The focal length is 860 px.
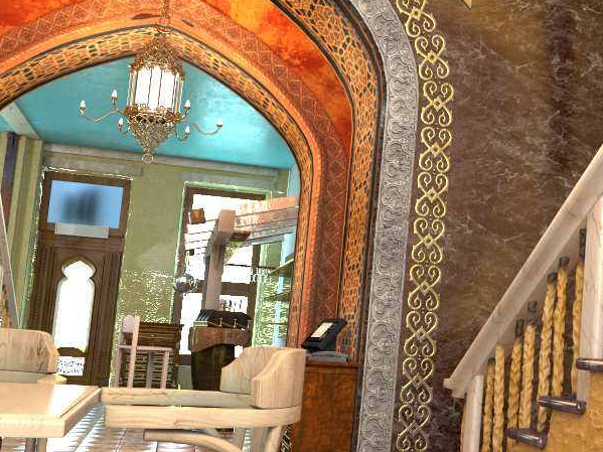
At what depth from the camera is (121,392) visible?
2917 mm

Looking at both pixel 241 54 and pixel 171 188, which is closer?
pixel 241 54

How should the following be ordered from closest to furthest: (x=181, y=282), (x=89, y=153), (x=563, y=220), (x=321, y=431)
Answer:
(x=563, y=220)
(x=321, y=431)
(x=181, y=282)
(x=89, y=153)

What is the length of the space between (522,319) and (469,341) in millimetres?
1734

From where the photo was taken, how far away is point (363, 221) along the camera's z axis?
652 centimetres

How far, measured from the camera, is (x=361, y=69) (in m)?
6.81

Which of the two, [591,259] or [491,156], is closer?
[591,259]

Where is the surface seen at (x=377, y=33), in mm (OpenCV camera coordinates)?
(534, -1397, 6290)

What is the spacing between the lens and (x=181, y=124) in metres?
14.3

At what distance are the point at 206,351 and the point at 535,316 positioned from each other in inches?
264

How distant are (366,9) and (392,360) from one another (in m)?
2.54

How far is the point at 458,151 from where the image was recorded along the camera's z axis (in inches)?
251

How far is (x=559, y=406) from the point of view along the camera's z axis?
367 centimetres

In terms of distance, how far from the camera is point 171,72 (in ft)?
27.1

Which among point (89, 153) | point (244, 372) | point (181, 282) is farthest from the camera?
point (89, 153)

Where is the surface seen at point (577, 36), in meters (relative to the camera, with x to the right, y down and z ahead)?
(2.16, -1.51, 6.62)

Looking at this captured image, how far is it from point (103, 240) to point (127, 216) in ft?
2.02

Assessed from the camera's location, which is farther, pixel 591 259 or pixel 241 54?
pixel 241 54

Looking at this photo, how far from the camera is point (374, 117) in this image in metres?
6.54

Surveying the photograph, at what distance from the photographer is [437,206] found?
630 centimetres

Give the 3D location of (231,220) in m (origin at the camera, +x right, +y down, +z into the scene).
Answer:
(-0.78, -0.05, 10.16)

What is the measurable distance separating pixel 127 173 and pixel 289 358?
14833 millimetres

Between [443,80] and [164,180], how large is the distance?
11.2 meters
